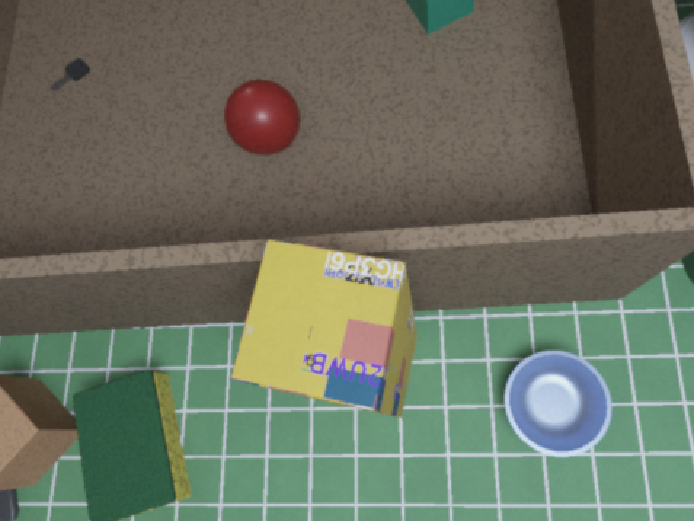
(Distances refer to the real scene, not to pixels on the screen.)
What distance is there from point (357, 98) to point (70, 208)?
0.974 feet

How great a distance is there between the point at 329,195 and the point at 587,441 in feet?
0.964

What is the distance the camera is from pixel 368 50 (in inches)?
21.27

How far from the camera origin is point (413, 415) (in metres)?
0.435

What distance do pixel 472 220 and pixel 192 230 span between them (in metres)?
0.256

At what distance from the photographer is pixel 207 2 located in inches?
23.14

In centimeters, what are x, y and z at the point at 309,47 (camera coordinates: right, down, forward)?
(-3.7, -21.4, 55.2)

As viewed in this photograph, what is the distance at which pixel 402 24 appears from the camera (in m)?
0.543

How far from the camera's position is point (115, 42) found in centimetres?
59.0

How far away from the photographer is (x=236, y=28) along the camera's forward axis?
22.52 inches

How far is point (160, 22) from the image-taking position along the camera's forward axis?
589mm

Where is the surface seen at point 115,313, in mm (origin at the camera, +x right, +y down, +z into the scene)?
(-181, 42, 433)

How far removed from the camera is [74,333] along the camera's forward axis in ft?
1.645

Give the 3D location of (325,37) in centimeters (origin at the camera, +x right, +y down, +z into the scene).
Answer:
(-2.1, -22.5, 55.3)

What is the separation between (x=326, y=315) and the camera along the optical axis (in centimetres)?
25.0
